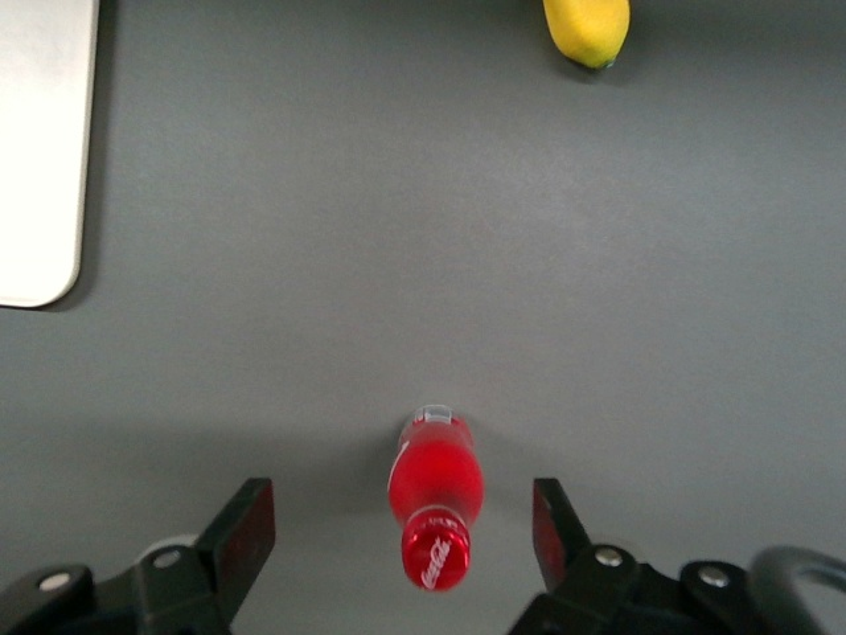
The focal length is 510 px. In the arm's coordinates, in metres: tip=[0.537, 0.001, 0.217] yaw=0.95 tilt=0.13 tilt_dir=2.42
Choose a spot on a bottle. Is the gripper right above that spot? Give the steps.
Bottle: at (436, 483)
Going straight down, the gripper lands at: (414, 389)
Error right in the picture ~ 0.013 m
Error up in the picture ~ -0.026 m
Picture right, in the arm's axes = (cos(yaw), sin(yaw)) = (cos(0.95), sin(0.95)) = (0.582, 0.813)
Picture up, in the arm's axes = (-sin(yaw), cos(yaw)) = (-0.813, 0.582)
Move = error right * picture right + error up * picture up = 0.013 * (0.582, 0.813) + (-0.026) * (-0.813, 0.582) = (0.029, -0.005) m
New position = tip + move = (0.537, 0.001) + (0.029, -0.005) = (0.566, -0.004) m
Length of the move = sqrt(0.029**2 + (-0.005)**2) = 0.029 m
Lined up (within 0.02 m)? 0.029 >= 0.02, so no
